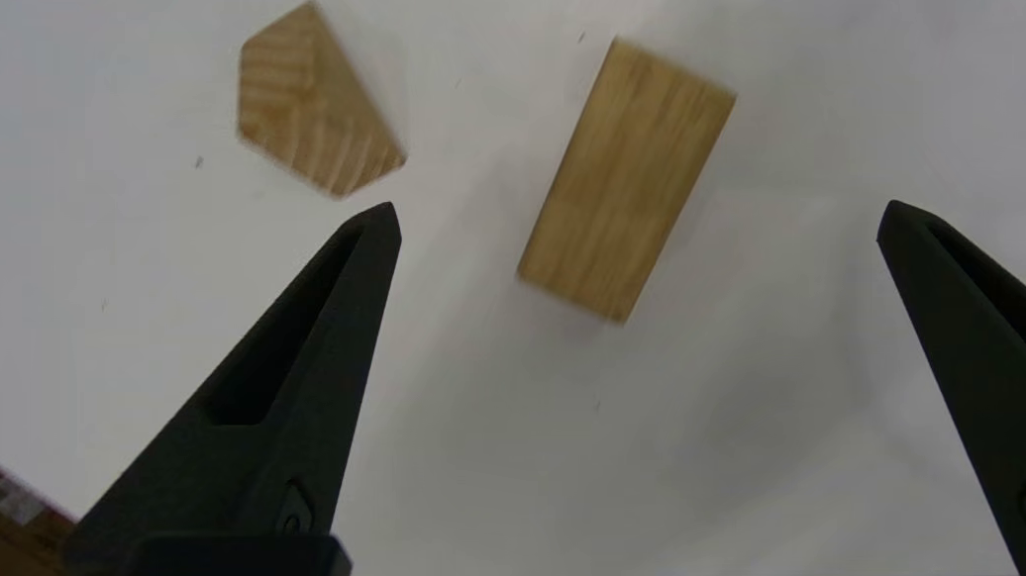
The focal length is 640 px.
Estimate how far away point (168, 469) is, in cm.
6.8
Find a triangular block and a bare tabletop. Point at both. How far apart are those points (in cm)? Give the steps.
Triangular block: at (310, 103), depth ≈ 15.1 cm
Bare tabletop: at (850, 34), depth ≈ 15.5 cm
Difference in the image plane ≈ 13.1 cm
Depth difference = 15.5 - 15.1 = 0.4 cm
Straight-line distance = √(difference in the image plane² + depth difference²) = √(13.1² + 0.4²) = 13.1 cm
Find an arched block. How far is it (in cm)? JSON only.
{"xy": [625, 178], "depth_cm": 14.1}
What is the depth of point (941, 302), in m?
0.104
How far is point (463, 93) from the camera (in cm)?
16.9
